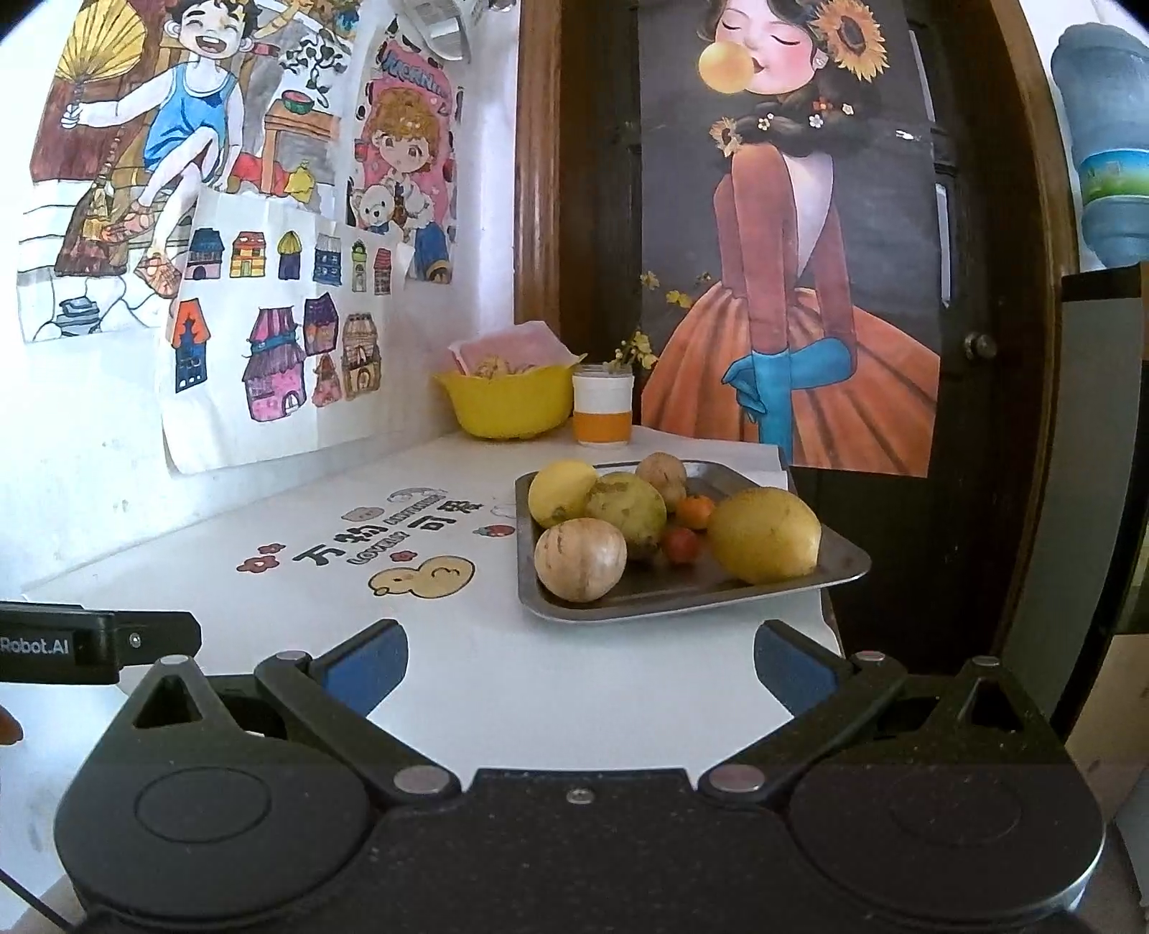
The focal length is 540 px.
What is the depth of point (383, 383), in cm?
64.1
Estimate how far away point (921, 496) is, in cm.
91.8
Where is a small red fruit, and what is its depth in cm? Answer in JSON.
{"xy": [680, 543], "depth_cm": 32.9}
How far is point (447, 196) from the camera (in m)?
0.715
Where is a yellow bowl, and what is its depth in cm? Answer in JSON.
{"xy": [528, 403], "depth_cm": 70.0}
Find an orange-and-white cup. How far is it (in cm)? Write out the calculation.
Location: (604, 394)
Opposite edges: (574, 406), (631, 406)
Span in the image = 631 - 574 = 57 px
Real span ≈ 7.6 cm
Distance = focal length * real span / span in the image = 540 * 7.6 / 57 = 72.0 cm
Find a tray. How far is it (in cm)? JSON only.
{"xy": [644, 582], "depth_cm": 31.3}
